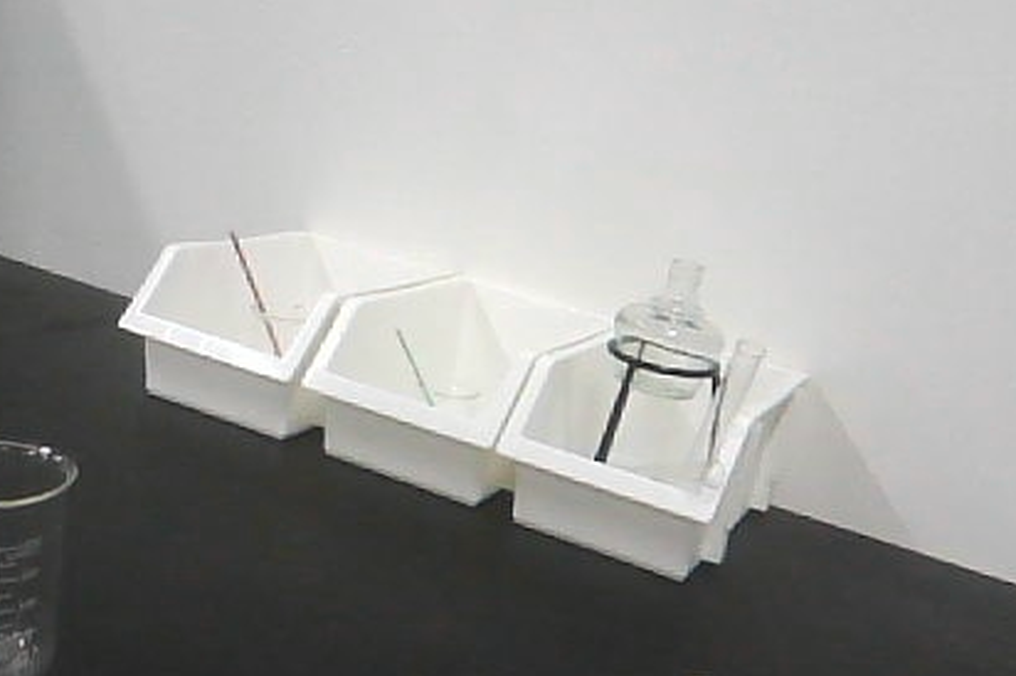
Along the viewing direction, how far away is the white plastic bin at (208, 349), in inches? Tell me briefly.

Its depth is about 35.6 inches.

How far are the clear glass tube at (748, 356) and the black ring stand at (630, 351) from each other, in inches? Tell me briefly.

I get 6.4 inches.

